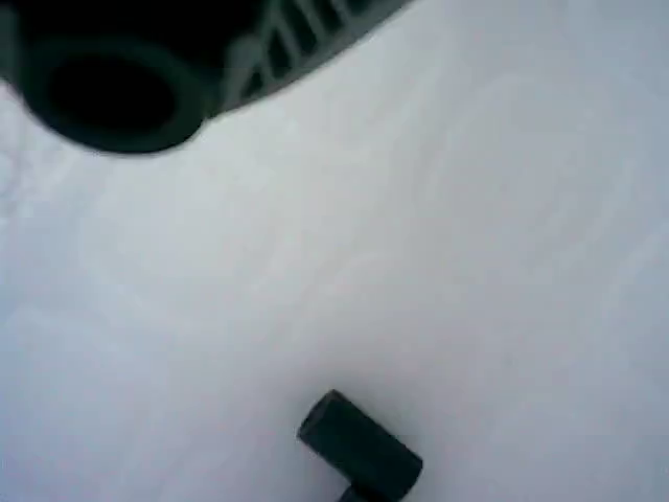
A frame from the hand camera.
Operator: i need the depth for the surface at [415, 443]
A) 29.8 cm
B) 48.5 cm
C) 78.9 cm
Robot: A) 29.8 cm
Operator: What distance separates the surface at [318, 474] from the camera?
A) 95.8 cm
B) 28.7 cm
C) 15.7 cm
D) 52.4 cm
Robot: B) 28.7 cm
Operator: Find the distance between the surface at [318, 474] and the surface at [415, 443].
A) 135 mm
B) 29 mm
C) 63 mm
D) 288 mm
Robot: C) 63 mm
